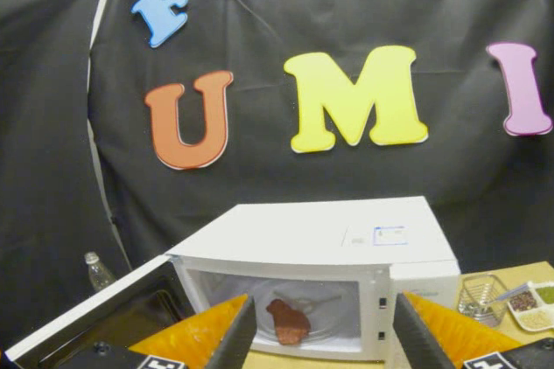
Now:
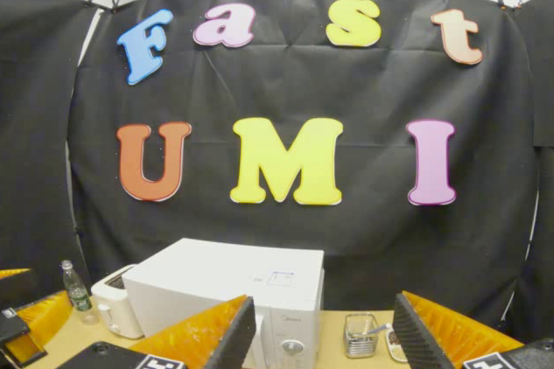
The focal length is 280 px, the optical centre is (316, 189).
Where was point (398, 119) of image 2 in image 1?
[474, 43]
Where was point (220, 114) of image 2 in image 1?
[265, 56]
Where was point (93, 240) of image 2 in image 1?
[131, 227]
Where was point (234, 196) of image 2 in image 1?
[296, 145]
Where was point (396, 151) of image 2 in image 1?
[482, 76]
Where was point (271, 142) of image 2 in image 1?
[334, 76]
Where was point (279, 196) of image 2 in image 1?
[352, 138]
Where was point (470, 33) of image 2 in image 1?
out of view
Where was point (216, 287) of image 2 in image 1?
[305, 255]
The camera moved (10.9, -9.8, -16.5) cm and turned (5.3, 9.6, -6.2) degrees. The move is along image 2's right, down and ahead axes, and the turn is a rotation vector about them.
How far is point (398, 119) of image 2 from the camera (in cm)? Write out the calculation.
Same point in image 1: (474, 43)
Lens distortion: too large to triangulate
Estimated depth ≈ 85.5 cm
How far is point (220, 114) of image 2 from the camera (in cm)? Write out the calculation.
Same point in image 1: (265, 56)
Lens distortion: too large to triangulate
Estimated depth ≈ 87.5 cm
